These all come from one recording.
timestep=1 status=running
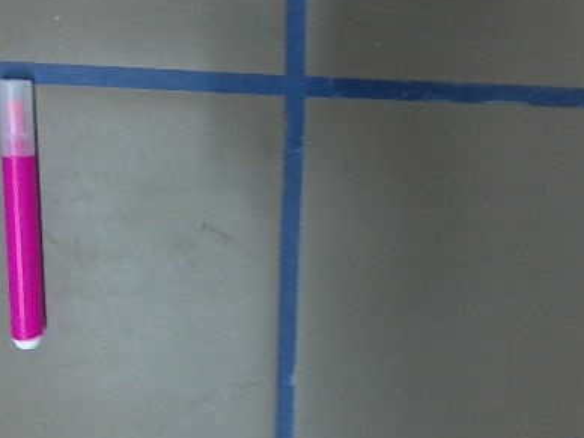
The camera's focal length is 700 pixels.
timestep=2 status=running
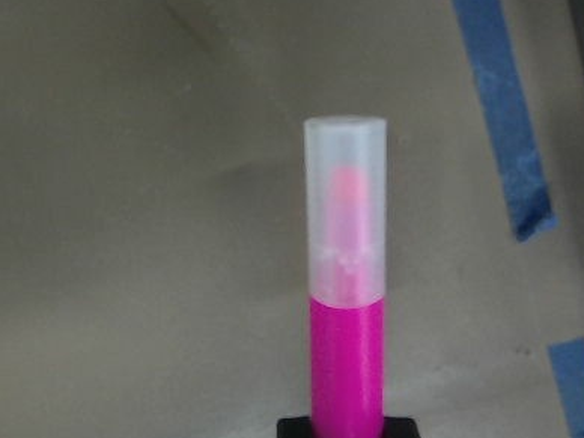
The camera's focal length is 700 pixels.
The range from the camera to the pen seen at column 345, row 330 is 0.143 meters.
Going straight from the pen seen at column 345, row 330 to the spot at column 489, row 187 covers 0.053 meters.
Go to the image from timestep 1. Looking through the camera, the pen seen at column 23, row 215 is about 0.335 meters away.
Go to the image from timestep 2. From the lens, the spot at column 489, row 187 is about 0.167 meters away.
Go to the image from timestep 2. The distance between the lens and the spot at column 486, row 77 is 0.159 meters.
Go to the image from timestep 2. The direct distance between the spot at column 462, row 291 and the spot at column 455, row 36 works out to 0.063 meters.
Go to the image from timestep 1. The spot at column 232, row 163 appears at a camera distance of 0.336 meters.
